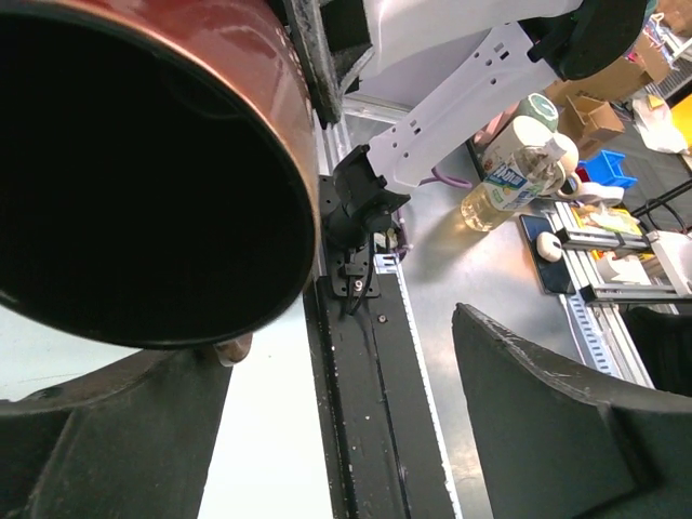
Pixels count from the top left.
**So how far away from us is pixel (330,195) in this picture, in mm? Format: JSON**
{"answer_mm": 616}

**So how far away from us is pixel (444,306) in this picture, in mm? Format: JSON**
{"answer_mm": 625}

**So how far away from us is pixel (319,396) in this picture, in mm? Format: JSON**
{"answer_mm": 491}

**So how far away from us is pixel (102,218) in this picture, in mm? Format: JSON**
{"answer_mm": 102}

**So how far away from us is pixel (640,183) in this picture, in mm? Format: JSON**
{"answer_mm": 2768}

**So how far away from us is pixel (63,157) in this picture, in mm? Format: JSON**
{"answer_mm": 96}

